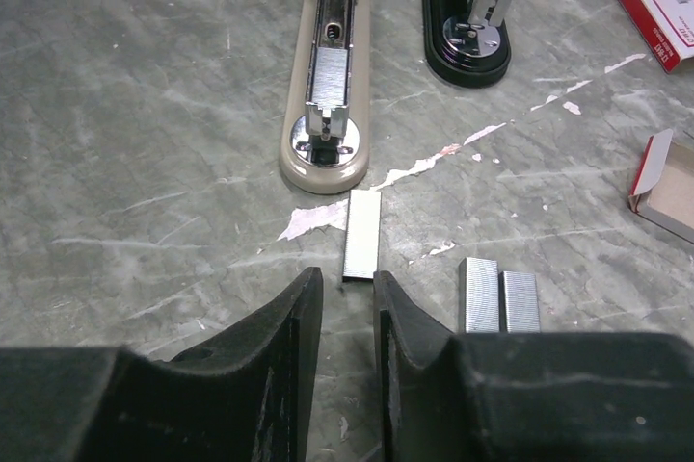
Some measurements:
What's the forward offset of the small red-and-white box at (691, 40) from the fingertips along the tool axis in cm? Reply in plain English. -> The along-axis distance from the fingertips to the small red-and-white box works out to 12.8 centimeters.
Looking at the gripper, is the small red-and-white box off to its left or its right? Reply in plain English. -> Horizontally, the small red-and-white box is offset from the gripper to the right.
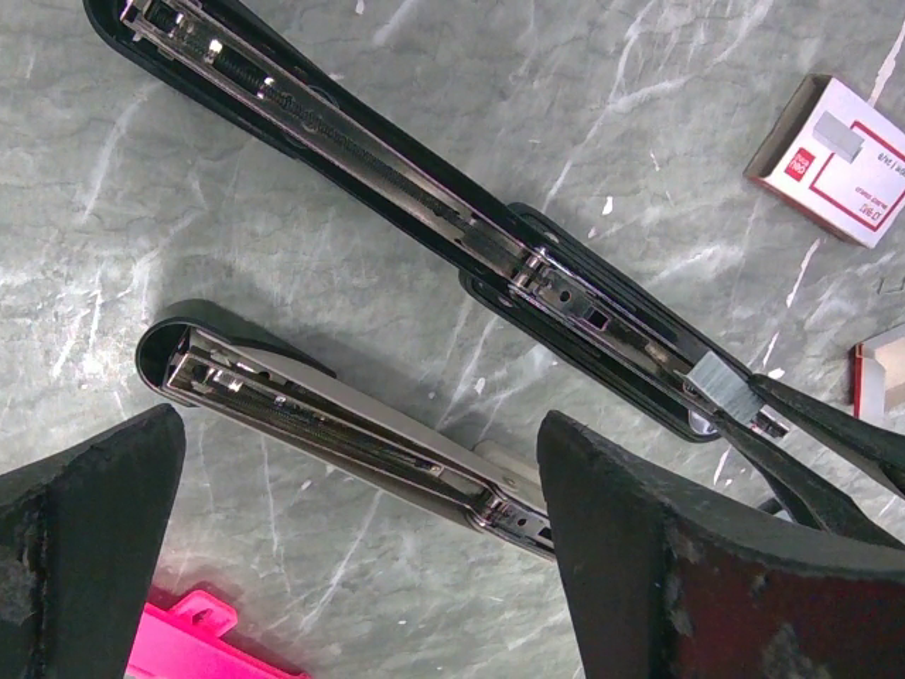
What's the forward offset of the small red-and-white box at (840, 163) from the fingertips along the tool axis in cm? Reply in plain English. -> The along-axis distance from the fingertips to the small red-and-white box works out to 11.4 centimeters.
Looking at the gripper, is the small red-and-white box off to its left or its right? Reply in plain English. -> Horizontally, the small red-and-white box is offset from the gripper to the right.
